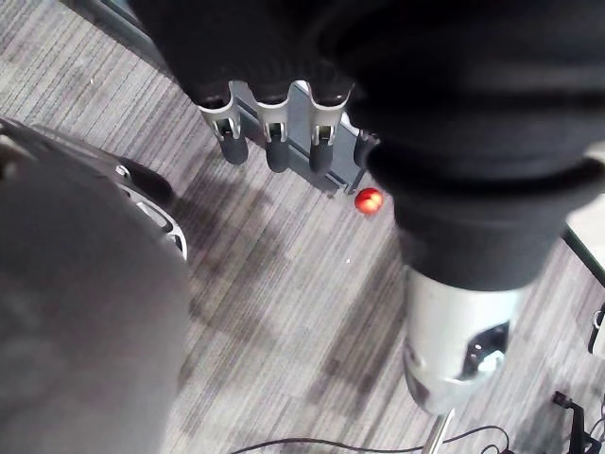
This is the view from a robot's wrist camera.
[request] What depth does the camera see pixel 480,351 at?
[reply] Depth: 4 in.
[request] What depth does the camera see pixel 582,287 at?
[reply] Depth: 40 in.
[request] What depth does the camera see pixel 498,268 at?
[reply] Depth: 3 in.
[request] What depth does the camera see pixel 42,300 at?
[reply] Depth: 5 in.
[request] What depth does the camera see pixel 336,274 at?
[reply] Depth: 27 in.
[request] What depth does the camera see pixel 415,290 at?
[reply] Depth: 4 in.
